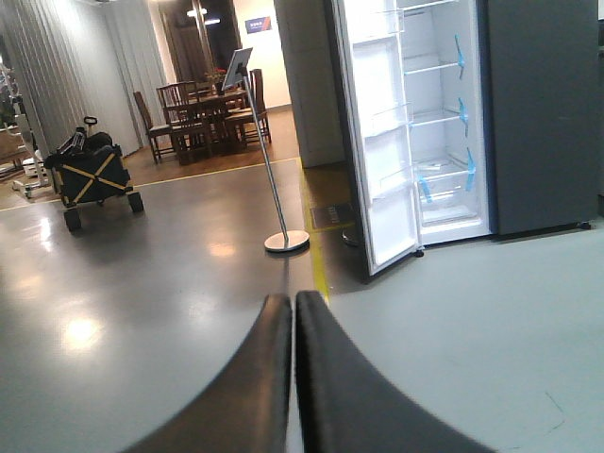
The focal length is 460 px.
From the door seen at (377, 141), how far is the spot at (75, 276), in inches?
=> 82.8 in
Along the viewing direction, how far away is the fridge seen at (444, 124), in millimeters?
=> 2595 mm
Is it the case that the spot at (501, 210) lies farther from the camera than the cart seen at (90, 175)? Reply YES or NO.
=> NO
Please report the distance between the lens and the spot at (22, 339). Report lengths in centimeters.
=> 226.0 cm
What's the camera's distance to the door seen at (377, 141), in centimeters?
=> 196.4 cm
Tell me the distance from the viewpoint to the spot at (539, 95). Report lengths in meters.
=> 2.072 m
